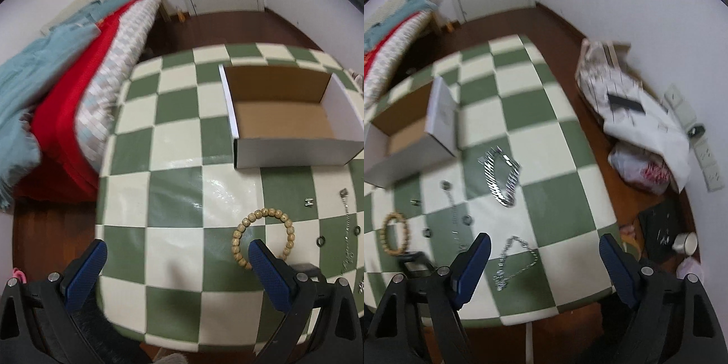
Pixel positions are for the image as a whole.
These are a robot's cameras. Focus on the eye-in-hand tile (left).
<question>What's the depth to the checked green-and-cream worktop at <175, 179>?</question>
<answer>About 232 millimetres.</answer>
<question>What's the depth to the open white cardboard box at <295, 117>?</question>
<answer>About 208 millimetres.</answer>
<question>What's the depth to the surface at <296, 150>?</question>
<answer>About 155 millimetres.</answer>
<question>What's the depth to the surface at <81, 224>?</question>
<answer>About 792 millimetres.</answer>
<question>What's the depth to the surface at <247, 328>?</question>
<answer>About 143 millimetres.</answer>
<question>What's the depth to the surface at <55, 247>?</question>
<answer>About 808 millimetres.</answer>
